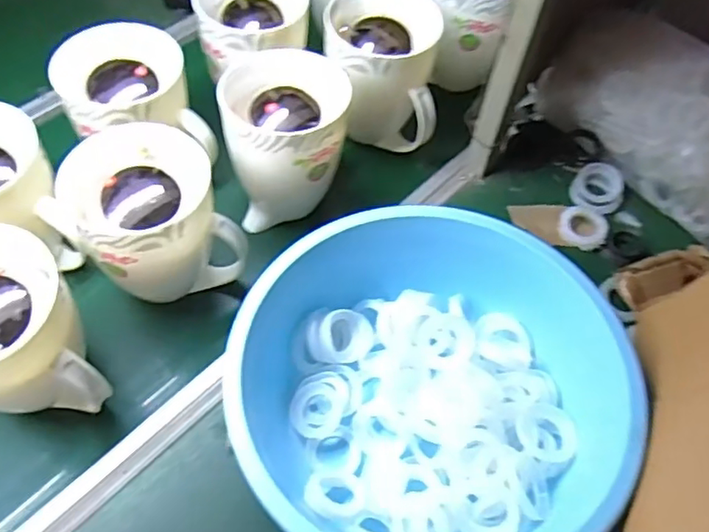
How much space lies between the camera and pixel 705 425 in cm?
47.3

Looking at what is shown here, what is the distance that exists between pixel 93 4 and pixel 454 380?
1.086 m

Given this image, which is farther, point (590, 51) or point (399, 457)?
point (590, 51)

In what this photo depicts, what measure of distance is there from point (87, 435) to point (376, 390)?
322mm

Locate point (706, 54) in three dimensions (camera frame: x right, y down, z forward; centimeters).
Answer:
(44.6, -26.8, 76.9)

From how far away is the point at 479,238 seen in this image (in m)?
0.661

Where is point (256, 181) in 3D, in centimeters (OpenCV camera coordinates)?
(-12.2, -10.5, 72.5)

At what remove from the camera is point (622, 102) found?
0.810 m

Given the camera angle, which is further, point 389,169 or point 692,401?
point 389,169

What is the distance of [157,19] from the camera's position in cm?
123.4

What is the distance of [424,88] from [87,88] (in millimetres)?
430

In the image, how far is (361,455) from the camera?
62.9cm

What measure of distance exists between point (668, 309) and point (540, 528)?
0.249m

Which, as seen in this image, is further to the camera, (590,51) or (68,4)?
(68,4)

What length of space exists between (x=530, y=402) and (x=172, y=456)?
0.380m

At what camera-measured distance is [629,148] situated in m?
0.836

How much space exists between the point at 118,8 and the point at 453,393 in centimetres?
108.0

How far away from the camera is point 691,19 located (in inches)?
40.56

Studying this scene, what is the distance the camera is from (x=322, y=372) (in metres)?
0.667

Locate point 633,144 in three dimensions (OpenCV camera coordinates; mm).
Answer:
(383, -167, 830)

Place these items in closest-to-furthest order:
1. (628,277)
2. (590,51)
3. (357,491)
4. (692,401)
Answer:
(692,401)
(357,491)
(628,277)
(590,51)

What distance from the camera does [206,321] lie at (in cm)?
76.8

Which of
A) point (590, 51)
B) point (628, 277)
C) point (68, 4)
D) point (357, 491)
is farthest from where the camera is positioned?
point (68, 4)
